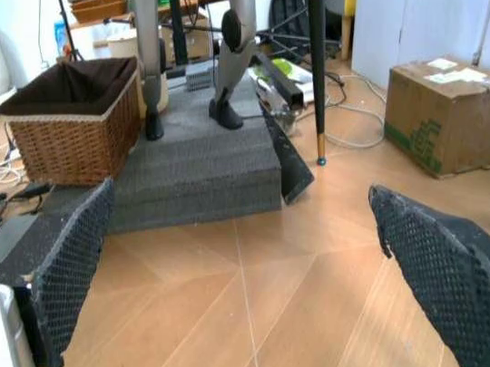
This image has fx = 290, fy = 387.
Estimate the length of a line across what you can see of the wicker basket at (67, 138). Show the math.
Physical span ~ 42.9 cm
Edges: (22, 155), (138, 114)
Span in the image = sqrt((138 - 22)**2 + (155 - 114)**2) = 123 px
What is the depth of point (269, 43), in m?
2.15
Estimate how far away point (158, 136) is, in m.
1.18
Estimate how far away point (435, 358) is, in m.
0.54
